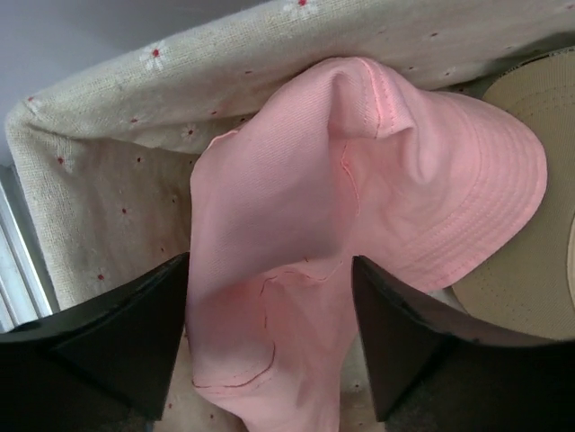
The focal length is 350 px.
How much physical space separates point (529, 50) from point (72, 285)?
9.46 inches

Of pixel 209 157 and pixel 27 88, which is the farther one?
pixel 27 88

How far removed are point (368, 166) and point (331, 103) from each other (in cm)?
5.4

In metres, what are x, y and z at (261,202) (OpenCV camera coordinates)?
(-0.008, -0.006, 0.122)

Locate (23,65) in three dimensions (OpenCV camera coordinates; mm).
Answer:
(-155, -92, 207)

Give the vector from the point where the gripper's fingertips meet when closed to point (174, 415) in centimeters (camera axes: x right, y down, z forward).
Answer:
(-4.6, 7.2, 1.2)

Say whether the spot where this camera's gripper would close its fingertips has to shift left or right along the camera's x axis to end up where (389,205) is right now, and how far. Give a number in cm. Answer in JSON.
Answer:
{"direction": "right", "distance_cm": 6.1}

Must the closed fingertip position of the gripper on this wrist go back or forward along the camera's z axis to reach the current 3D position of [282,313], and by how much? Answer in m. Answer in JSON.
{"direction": "forward", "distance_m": 0.034}

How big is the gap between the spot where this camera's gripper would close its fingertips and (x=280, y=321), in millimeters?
43

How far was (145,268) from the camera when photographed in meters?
0.163

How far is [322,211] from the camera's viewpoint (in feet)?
0.445

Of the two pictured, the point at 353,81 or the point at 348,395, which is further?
the point at 348,395

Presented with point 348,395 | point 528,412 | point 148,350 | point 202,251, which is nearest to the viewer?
point 528,412

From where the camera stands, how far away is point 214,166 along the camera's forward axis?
0.134m

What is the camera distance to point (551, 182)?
197 millimetres

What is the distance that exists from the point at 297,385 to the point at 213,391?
0.045 metres

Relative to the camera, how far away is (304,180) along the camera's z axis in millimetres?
125

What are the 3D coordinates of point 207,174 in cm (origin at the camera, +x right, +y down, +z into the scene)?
(-3.0, -1.8, 13.6)

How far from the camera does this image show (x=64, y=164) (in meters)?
0.131

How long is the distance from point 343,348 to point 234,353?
0.137m

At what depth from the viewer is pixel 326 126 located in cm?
12.4

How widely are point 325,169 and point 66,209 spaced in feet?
0.315

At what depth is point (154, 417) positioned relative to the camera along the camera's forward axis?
10.9 centimetres

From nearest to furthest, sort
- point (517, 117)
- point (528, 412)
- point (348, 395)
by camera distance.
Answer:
1. point (528, 412)
2. point (517, 117)
3. point (348, 395)

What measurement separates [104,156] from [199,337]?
0.282 ft

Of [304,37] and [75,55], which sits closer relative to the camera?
[304,37]

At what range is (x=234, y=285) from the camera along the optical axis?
0.461ft
